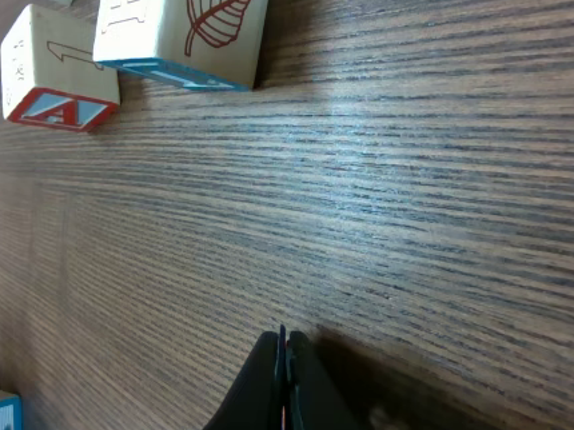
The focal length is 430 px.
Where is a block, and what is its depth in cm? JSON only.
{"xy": [182, 8], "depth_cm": 9.2}
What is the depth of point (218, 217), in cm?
11.8
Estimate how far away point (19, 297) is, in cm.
21.2
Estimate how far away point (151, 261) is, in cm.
13.7
